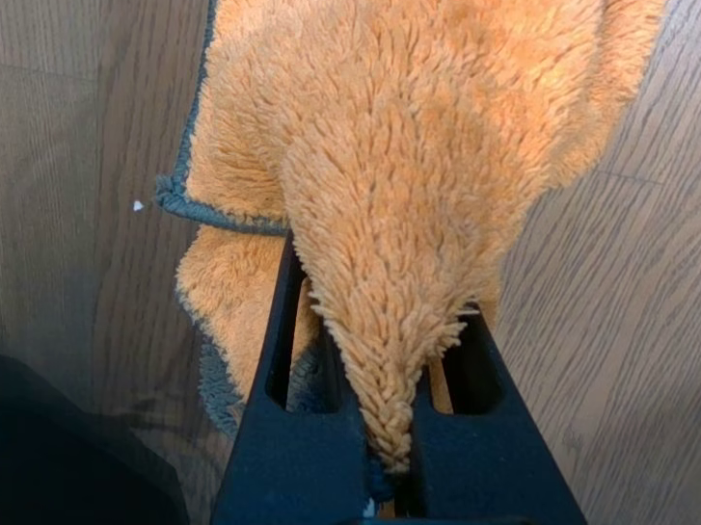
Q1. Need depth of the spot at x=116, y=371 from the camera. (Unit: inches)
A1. 19.2 inches

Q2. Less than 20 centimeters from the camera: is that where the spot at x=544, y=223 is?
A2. no

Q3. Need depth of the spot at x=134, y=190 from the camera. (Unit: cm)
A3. 41.7 centimeters

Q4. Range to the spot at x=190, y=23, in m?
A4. 0.365 meters

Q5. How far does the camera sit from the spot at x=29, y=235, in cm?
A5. 43.8 centimeters

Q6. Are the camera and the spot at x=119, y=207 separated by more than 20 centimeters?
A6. yes

